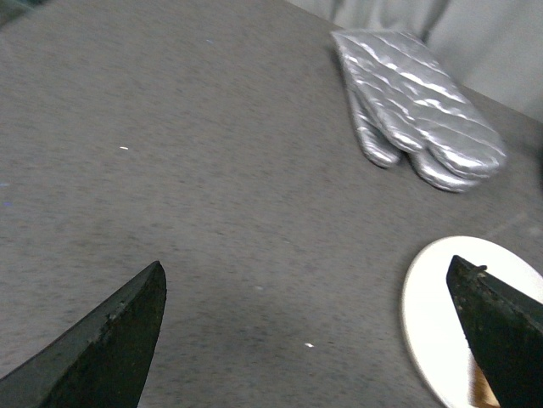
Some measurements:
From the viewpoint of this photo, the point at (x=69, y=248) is 0.285m away.
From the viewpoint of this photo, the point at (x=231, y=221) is 0.331m away.
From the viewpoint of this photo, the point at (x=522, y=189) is 0.453m away.
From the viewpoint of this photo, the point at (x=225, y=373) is 0.263m away.
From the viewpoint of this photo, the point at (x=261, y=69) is 0.461m away.
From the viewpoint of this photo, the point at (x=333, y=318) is 0.304m away.
